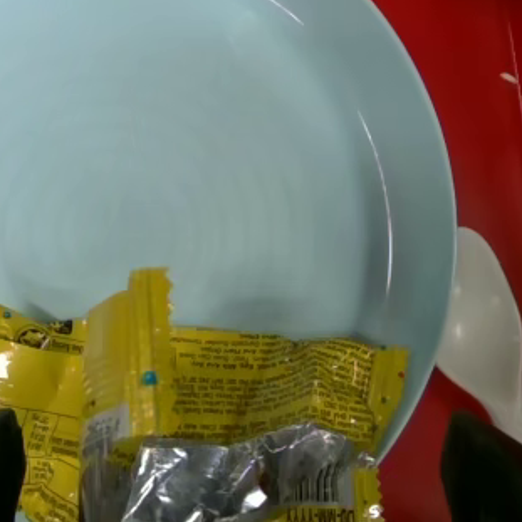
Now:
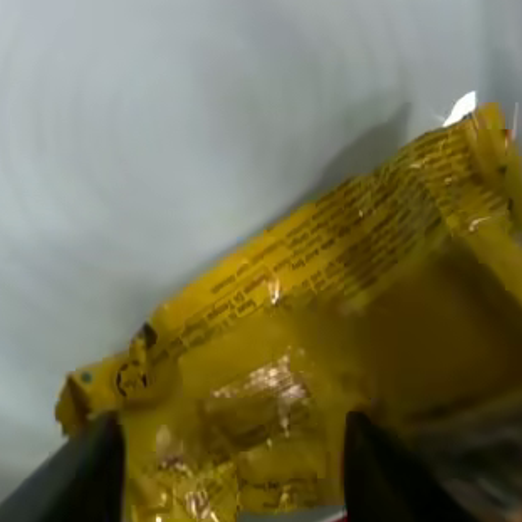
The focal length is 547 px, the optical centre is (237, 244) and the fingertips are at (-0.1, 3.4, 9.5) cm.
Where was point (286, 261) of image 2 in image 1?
[192, 355]
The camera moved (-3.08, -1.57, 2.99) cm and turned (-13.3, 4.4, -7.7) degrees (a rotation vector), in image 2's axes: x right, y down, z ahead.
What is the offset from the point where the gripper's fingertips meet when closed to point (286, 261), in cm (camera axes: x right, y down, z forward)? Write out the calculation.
Same point in image 1: (192, 355)
Lens distortion: small
Without the rotation = (192, 355) rotated by (13.3, -4.4, 7.7) degrees = (145, 218)
Disparity in x = 145 - 286 = -141 px
Pixels from centre = 145 - 237 = -92 px
Depth = (focal length * move right - pixels from centre * move ahead) / disparity = (547 * (-3.08) - (-92) * 2.99) / (-141) = (-1684.76 - (-275.08)) / (-141) = -1409.68 / (-141) = 10.0 cm
Right of the camera = (x - centre x) * depth / focal length = (286 - 237) * 10.0 / 547 = 0.9 cm
Down from the camera = (y - centre y) * depth / focal length = (261 - 244) * 10.0 / 547 = 0.3 cm
From the fingertips = (right, down, depth) - fingertips = (0.9, 0.3, 10.0) - (-0.1, 3.4, 9.5) = (1.0, -3.1, 0.5) cm
Is that point where the fingertips would close? no
